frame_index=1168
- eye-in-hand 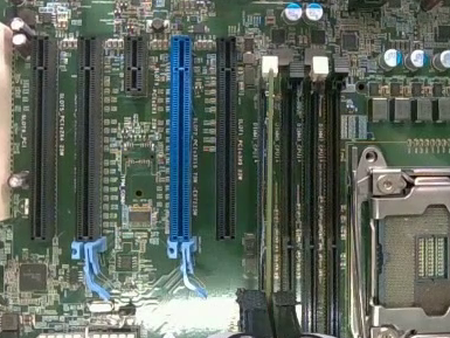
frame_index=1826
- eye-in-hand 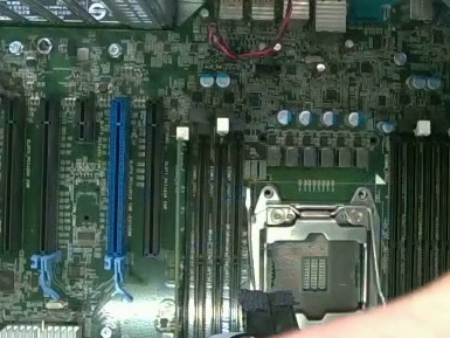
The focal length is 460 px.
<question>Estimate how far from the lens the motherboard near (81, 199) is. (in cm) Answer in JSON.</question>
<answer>{"answer_cm": 27.6}</answer>
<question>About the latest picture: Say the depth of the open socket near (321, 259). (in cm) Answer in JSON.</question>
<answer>{"answer_cm": 27.3}</answer>
